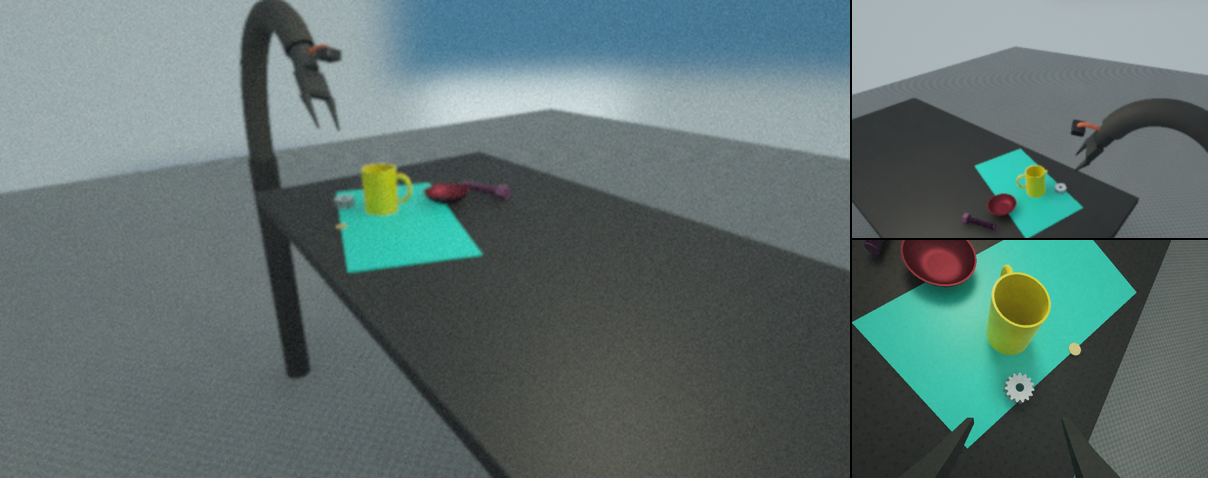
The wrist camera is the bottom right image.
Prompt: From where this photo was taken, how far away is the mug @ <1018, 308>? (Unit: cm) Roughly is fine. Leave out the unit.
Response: 33

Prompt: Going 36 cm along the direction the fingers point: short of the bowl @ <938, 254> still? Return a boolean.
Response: False

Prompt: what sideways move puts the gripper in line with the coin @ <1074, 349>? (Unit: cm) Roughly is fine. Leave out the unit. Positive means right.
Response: 9

